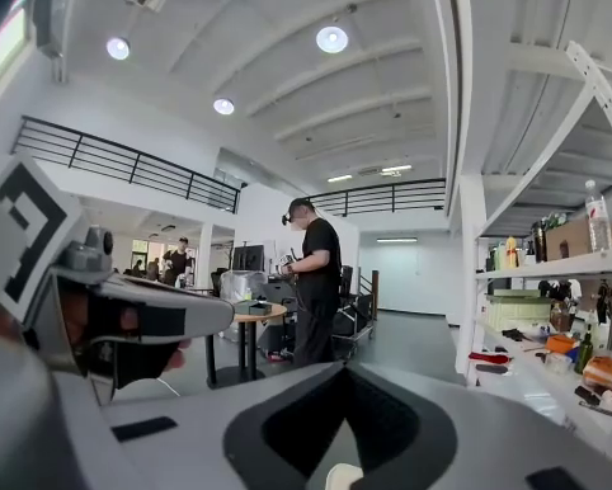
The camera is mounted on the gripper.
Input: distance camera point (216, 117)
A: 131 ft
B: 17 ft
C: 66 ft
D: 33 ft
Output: B
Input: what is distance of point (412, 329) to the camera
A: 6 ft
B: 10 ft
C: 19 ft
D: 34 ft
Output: B
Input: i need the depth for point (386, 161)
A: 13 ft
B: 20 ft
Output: B
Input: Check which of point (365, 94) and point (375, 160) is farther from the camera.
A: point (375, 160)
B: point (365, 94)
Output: A
